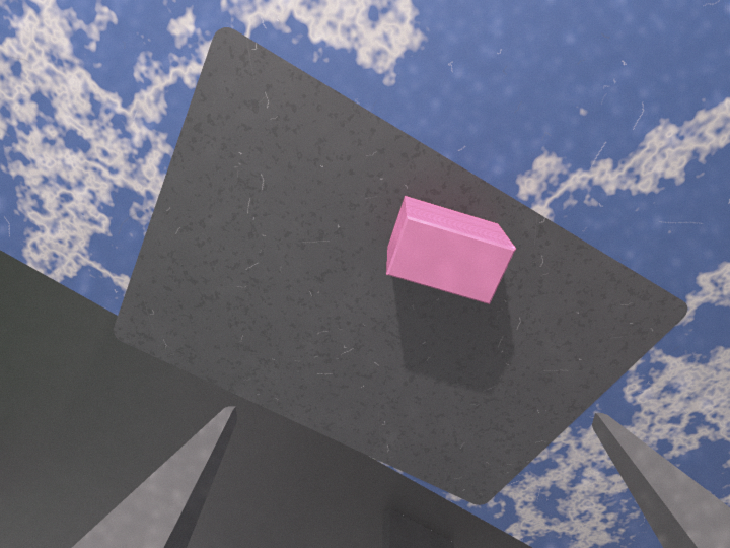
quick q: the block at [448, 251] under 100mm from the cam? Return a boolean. false
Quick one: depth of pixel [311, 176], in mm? I'd say 248mm.
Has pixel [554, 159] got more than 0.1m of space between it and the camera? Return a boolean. true
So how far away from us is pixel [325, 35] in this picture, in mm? It's about 217mm away.
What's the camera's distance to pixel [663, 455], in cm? Approximately 32.0cm.
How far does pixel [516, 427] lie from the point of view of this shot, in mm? About 317mm from the camera.
